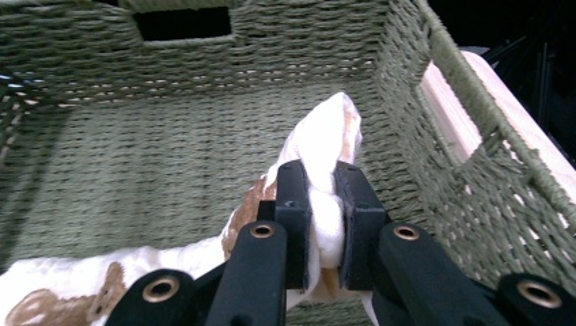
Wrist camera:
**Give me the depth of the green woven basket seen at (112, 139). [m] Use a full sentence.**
The camera's distance to the green woven basket seen at (112, 139) comes out to 0.293 m.

